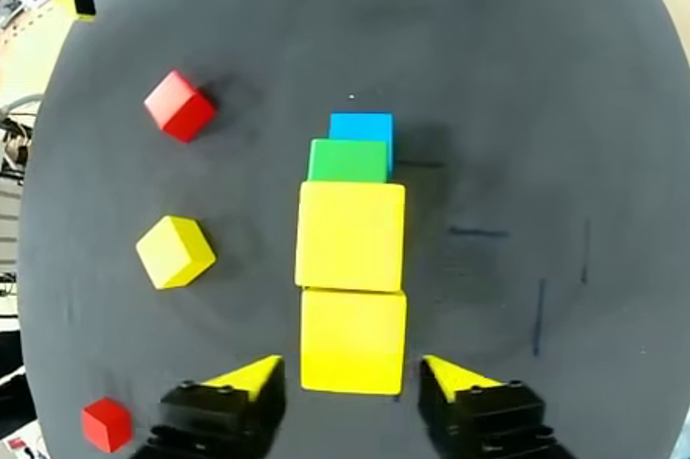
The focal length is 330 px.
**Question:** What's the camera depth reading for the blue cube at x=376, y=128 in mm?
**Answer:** Around 150 mm.

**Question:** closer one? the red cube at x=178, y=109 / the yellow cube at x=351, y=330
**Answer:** The yellow cube is in front.

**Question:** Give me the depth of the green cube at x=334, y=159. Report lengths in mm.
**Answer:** Somewhere near 123 mm.

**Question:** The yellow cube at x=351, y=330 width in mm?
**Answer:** My estimate is 30 mm.

